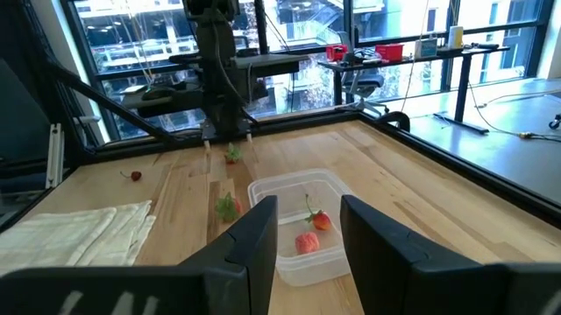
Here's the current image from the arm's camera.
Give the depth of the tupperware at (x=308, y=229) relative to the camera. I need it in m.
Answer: roughly 0.39 m
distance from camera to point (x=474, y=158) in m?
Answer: roughly 2.24 m
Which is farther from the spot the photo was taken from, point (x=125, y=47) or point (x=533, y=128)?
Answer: point (x=125, y=47)
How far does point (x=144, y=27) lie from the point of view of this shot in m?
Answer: roughly 3.10 m
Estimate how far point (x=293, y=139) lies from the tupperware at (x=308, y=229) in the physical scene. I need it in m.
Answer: roughly 0.36 m
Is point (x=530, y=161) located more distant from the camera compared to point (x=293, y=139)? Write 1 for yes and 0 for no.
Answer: 1
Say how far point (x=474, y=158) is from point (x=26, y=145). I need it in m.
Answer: roughly 3.04 m
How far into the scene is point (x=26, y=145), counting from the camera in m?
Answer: roughly 1.60 m
